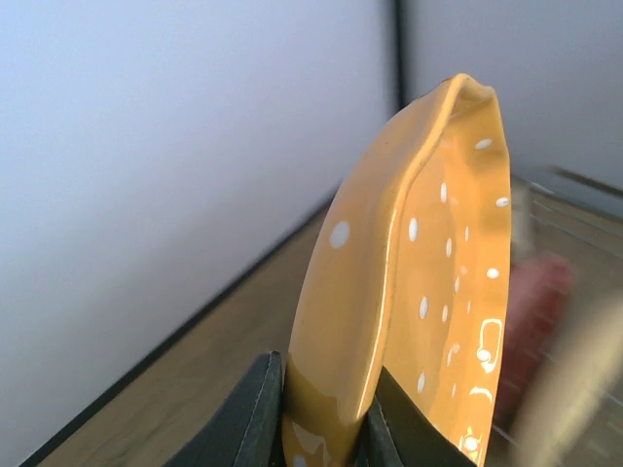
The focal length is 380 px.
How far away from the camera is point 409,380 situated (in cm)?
14.9

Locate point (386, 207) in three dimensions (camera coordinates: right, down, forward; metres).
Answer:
(0.015, -0.006, 0.080)

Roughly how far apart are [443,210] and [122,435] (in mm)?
542

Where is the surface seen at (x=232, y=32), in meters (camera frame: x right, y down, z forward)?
(-0.104, -0.255, 0.472)

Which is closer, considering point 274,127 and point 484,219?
point 484,219

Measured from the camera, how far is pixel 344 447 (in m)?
0.069

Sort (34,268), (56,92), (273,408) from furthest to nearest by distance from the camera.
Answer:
(34,268)
(56,92)
(273,408)

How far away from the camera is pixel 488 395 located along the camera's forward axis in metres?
0.205

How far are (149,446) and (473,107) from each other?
1.798ft

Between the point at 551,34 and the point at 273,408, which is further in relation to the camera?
the point at 551,34

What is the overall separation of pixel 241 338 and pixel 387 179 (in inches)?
21.08

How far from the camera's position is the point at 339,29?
0.584m

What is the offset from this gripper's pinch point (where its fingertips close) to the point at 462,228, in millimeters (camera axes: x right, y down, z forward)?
(73, -39, 95)

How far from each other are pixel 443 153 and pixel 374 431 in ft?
0.426

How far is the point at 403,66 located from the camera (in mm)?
732

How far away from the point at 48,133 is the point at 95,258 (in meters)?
0.159

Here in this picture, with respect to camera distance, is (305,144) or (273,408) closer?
(273,408)

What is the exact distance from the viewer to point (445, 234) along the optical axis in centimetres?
17.3

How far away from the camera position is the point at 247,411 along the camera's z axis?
0.213ft

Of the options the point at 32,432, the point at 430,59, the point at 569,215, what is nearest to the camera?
the point at 32,432

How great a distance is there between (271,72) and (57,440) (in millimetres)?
600

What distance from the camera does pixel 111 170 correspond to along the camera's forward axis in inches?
17.43

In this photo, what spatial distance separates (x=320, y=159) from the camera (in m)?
0.679

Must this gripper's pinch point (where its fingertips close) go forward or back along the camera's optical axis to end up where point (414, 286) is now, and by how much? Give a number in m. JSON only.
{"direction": "forward", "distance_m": 0.055}

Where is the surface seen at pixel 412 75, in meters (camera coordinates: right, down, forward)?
(0.196, -0.328, 0.770)

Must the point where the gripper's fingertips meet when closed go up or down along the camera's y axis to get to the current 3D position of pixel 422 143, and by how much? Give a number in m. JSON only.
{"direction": "up", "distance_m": 0.057}

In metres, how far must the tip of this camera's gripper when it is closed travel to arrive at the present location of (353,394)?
0.027
